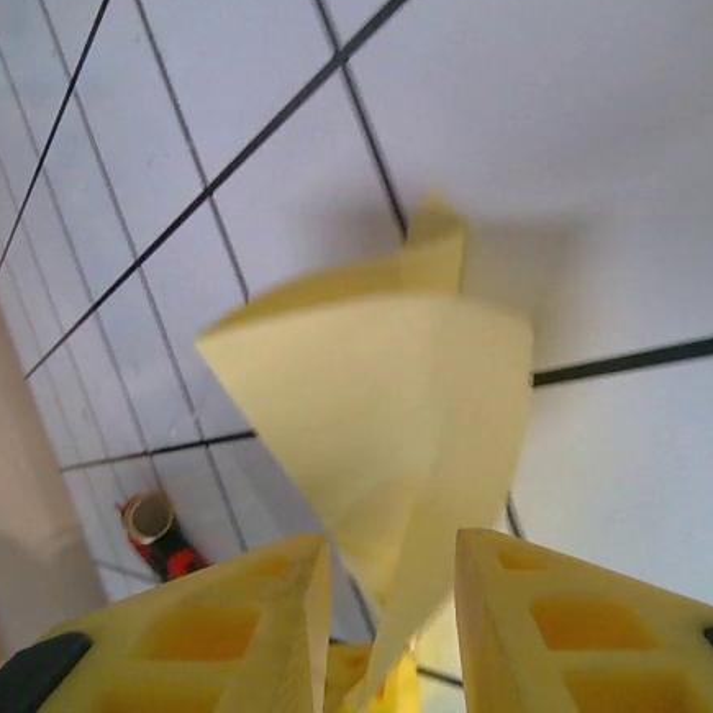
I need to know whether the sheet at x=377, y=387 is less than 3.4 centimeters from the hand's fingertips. no
